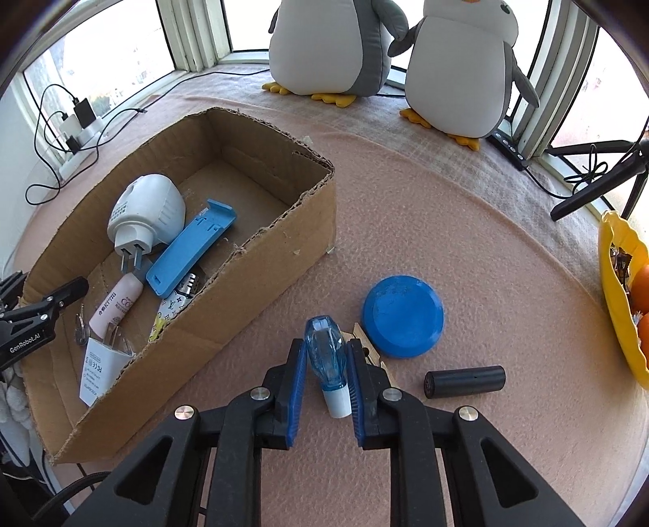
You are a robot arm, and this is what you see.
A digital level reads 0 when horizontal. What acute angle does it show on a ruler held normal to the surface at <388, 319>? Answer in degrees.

89

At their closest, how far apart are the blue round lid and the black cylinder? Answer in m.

0.01

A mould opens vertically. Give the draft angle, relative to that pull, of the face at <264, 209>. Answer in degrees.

89

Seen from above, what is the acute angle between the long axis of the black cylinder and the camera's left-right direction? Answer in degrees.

4

